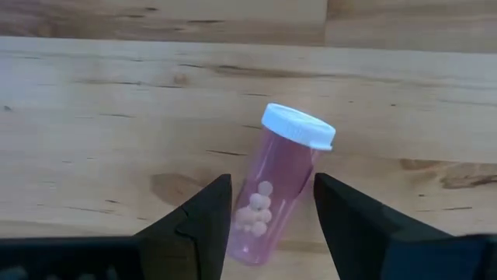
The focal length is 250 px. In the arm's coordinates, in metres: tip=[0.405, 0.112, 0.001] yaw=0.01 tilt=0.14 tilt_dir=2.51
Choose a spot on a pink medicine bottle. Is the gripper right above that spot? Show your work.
Pink medicine bottle: at (297, 134)
Going straight down, the gripper lands at: (277, 182)
Error right in the picture: about 0.007 m
Error up in the picture: about 0.025 m
Picture right, in the arm's axes = (cos(yaw), sin(yaw)) = (cos(0.01), sin(0.01)) = (1.000, 0.010)
Picture up, in the arm's axes = (-sin(yaw), cos(yaw)) = (-0.010, 1.000)
Move = error right * picture right + error up * picture up = 0.007 * (1.000, 0.010) + 0.025 * (-0.010, 1.000) = (0.007, 0.025) m
Target = tip + move = (0.405, 0.112) + (0.007, 0.025) = (0.412, 0.137) m
Length of the move = sqrt(0.007^2 + 0.025^2) = 0.026 m
Lined up (within 0.02 m)? 0.026 >= 0.02, so no
